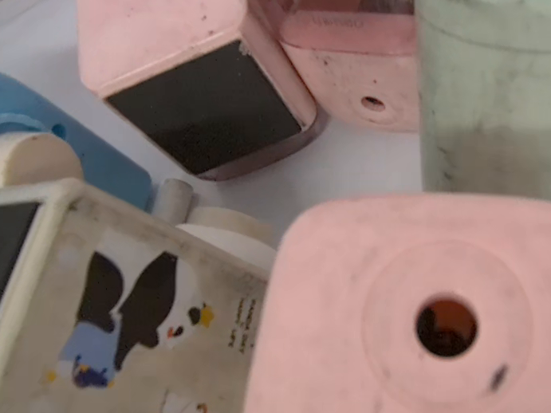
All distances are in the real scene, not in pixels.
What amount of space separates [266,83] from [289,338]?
113mm

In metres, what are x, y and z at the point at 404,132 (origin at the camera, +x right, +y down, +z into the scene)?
(0.046, -0.024, 0.187)

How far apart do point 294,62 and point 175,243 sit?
69 millimetres

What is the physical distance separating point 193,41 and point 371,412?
0.396ft

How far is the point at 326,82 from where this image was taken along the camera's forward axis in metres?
0.174

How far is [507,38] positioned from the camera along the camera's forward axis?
3.85 inches

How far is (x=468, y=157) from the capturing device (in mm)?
118

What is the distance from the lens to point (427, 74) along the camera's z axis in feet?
0.388

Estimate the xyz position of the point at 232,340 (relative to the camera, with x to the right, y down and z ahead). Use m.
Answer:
(-0.010, 0.033, 0.147)

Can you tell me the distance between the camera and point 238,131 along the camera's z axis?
0.188m

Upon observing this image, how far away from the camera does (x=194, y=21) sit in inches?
6.38

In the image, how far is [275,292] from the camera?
7.3 centimetres

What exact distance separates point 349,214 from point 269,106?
4.38 inches

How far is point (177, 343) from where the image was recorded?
0.445 feet

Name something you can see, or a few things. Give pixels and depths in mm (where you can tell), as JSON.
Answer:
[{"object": "pink sharpener", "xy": [442, 370]}, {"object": "sage green sharpener", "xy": [541, 63], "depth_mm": 96}]
